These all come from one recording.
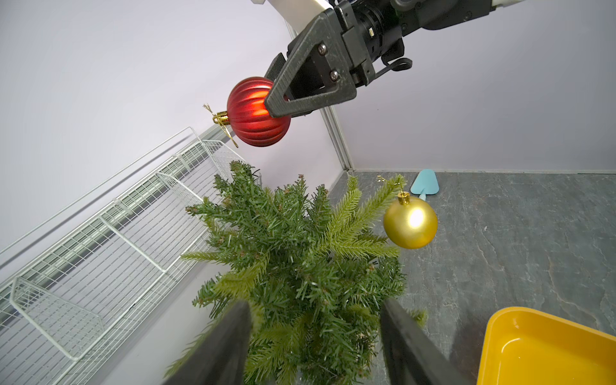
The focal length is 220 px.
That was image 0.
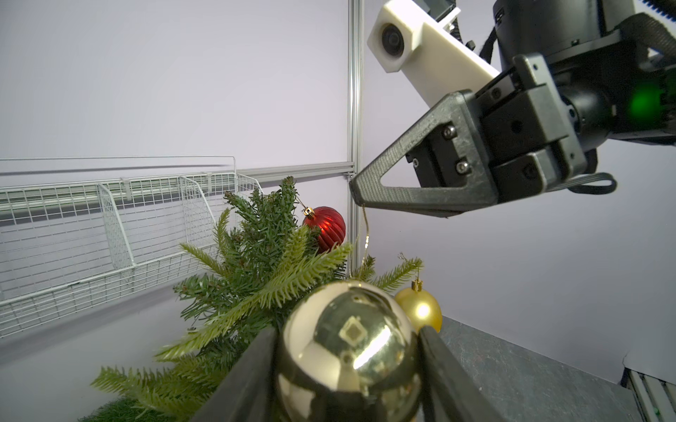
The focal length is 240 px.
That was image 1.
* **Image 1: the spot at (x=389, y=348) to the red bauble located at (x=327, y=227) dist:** 8.7 in
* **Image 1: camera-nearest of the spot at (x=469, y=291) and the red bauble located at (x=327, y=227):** the red bauble located at (x=327, y=227)
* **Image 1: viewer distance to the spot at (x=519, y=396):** 17.9 in
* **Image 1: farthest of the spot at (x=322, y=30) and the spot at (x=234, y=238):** the spot at (x=322, y=30)
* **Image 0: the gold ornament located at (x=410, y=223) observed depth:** 9.4 in
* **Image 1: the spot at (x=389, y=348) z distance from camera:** 2.8 in
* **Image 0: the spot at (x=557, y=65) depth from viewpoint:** 16.7 in
